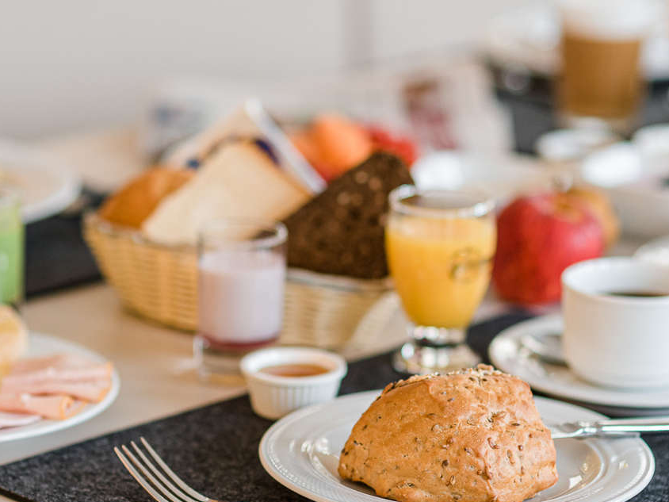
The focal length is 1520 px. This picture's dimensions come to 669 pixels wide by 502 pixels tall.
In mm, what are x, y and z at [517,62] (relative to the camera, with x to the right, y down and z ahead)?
(277, -286, 2335)

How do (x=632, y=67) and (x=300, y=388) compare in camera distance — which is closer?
(x=300, y=388)

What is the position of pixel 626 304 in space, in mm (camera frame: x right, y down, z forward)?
(220, 41, 1159)

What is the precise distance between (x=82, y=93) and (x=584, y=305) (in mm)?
1685

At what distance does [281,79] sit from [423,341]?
182cm

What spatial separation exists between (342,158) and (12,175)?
0.38m

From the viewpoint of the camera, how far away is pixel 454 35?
10.9 feet

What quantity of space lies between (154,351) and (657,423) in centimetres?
45

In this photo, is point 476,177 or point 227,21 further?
point 227,21

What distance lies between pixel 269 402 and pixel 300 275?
179 mm

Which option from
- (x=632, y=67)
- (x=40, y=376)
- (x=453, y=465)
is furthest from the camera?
(x=632, y=67)

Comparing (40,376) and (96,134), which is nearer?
(40,376)

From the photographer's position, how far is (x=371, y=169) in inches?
53.5

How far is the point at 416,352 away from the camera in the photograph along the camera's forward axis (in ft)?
4.24

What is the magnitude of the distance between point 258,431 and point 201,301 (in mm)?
170

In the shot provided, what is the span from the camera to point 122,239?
1.38m

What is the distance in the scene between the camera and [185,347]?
1345 mm

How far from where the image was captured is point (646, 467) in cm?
102

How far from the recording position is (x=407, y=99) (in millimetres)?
1958

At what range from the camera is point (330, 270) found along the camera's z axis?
1.34 m

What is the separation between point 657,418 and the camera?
1.15 meters

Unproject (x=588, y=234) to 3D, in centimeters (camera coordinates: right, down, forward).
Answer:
(24, -2, 146)

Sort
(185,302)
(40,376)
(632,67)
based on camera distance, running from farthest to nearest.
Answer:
1. (632,67)
2. (185,302)
3. (40,376)
